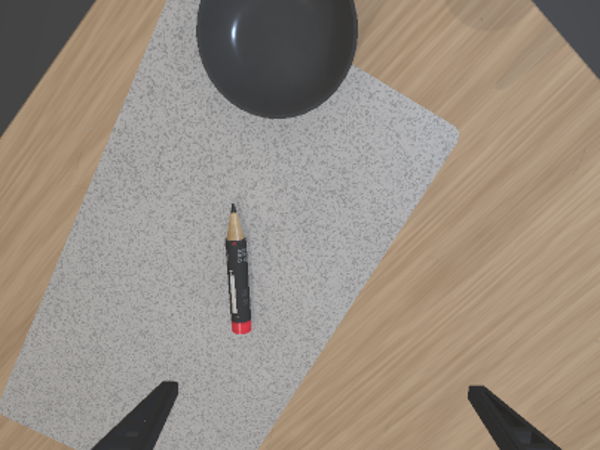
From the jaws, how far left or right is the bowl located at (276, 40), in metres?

left 0.027 metres

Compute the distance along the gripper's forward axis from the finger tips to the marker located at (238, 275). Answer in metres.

roughly 0.235 metres

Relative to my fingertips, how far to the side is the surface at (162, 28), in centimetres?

left 11.9 centimetres

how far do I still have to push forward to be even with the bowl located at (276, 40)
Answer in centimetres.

roughly 24.4 centimetres

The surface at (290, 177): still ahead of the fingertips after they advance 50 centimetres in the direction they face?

no

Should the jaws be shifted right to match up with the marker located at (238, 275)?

no

